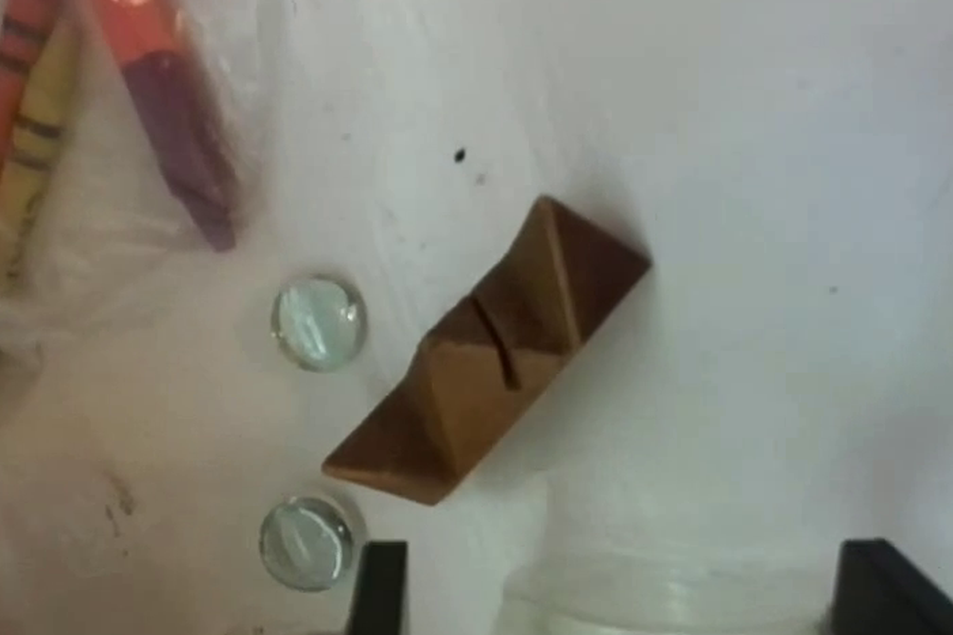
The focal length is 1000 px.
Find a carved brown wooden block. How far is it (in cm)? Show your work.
Pixel: (500, 344)
Edges: (382, 489), (599, 227)
Apparent size = sqrt((599 - 382)**2 + (489 - 227)**2) = 340 px
True size ~ 5.9 cm
Depth = focal length * true size / apparent size = 1000 * 5.9 / 340 = 17.4 cm
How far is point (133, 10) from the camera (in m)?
0.178
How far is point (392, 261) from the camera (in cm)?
18.4
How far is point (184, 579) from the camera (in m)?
0.218
